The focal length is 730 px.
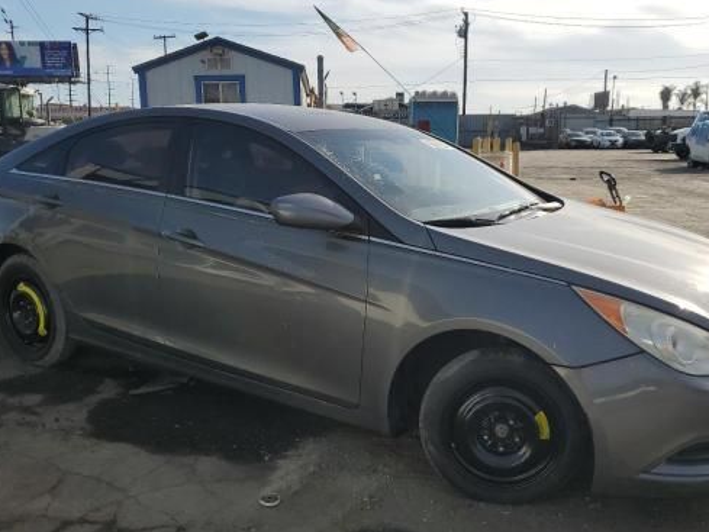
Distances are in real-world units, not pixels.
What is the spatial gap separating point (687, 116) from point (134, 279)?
74355mm

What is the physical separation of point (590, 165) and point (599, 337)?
90.1 ft

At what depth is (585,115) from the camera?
6873 cm

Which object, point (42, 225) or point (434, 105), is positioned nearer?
point (42, 225)

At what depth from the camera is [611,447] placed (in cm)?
265

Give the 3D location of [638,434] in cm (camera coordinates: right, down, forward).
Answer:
(104, 61, 260)

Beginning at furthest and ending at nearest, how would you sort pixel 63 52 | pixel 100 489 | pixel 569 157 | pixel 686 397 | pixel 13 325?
pixel 63 52 > pixel 569 157 > pixel 13 325 > pixel 100 489 > pixel 686 397

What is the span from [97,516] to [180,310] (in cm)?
110

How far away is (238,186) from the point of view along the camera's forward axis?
11.9 ft

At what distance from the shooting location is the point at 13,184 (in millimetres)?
4545

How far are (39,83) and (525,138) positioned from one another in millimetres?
44075

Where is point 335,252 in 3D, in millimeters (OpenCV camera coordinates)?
(-81, -56, 3183)

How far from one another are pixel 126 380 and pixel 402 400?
202 centimetres

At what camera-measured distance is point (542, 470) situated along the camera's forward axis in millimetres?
2853

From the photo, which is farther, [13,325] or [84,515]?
[13,325]

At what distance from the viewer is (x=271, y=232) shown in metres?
3.38

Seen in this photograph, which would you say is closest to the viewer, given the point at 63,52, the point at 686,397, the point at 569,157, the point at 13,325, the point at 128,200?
the point at 686,397

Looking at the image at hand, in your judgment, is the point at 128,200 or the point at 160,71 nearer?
the point at 128,200

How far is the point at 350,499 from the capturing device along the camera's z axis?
3.07 m

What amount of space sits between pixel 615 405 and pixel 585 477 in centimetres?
66

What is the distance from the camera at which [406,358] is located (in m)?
3.05

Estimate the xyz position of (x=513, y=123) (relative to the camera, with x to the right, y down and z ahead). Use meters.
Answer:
(15.01, -13.35, 68.48)

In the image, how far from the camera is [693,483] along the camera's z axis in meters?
2.60
